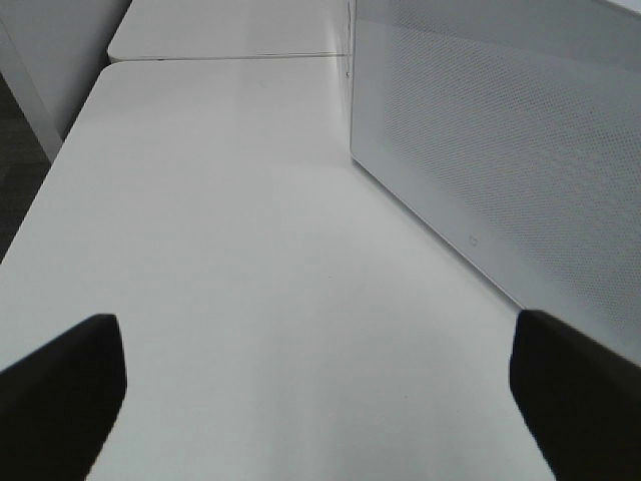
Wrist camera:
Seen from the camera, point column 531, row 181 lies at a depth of 12.0 inches.
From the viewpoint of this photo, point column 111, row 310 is 14.9 inches away.
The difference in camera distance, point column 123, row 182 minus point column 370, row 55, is 3.6 inches.
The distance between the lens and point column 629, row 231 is 10.3 inches.
